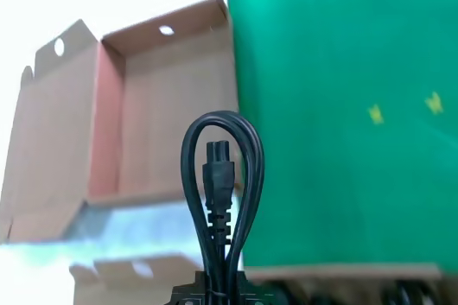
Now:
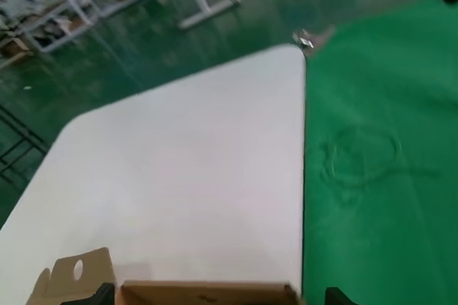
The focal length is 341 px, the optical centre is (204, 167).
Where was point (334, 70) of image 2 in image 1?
out of view
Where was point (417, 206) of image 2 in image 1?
out of view
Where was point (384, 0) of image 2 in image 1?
out of view
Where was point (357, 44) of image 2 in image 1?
out of view
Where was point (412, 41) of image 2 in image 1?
out of view
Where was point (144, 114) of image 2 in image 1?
out of view
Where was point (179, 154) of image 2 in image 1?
out of view
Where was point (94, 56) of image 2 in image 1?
out of view
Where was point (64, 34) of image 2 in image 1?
out of view
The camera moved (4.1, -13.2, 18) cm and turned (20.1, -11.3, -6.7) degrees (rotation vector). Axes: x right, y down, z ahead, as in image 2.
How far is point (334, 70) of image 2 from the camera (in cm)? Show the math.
Same point in image 1: out of view, so can't triangulate
Estimated depth ≈ 43.3 cm
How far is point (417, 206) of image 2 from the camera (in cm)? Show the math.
Same point in image 1: out of view, so can't triangulate
Estimated depth ≈ 29.2 cm
